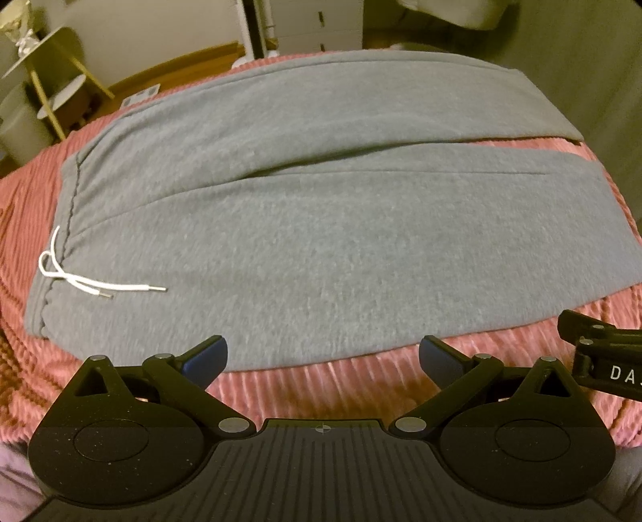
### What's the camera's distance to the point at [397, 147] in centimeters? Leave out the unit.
40.5

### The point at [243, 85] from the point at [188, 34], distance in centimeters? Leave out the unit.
150.2

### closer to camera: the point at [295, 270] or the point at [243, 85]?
point at [295, 270]

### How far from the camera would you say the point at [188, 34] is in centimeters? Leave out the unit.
124.2

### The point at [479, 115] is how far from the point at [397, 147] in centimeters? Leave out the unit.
19.0

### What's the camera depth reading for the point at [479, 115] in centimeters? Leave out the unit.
42.2

